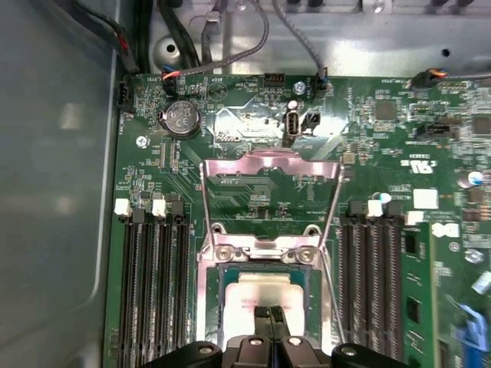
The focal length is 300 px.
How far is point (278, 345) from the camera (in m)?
0.111
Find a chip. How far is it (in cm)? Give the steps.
Pixel: (384, 107)
Edges: (375, 110), (395, 110)
Size in pixels = 395 − 375 = 20 px
Real size ≈ 1.2 cm
Distance = focal length × real size / size in pixels = 300 × 1.2 / 20 = 18.0 cm
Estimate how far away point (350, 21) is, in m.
0.204
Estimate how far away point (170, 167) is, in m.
0.182
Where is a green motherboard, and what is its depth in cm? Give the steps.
Pixel: (408, 244)
Edges: (297, 76), (297, 330)
Size in pixels = 330 − 76 = 254 px
Real size ≈ 14.8 cm
Distance = focal length × real size / size in pixels = 300 × 14.8 / 254 = 17.5 cm
